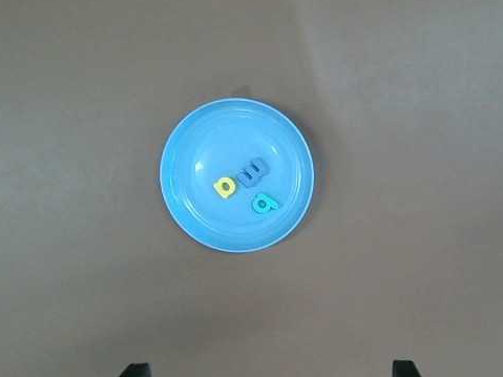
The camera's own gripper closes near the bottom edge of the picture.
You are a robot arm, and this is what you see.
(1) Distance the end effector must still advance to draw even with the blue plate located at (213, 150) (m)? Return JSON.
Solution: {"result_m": 0.383}
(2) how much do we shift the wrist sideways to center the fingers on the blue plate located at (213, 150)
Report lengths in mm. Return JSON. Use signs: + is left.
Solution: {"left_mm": 103}
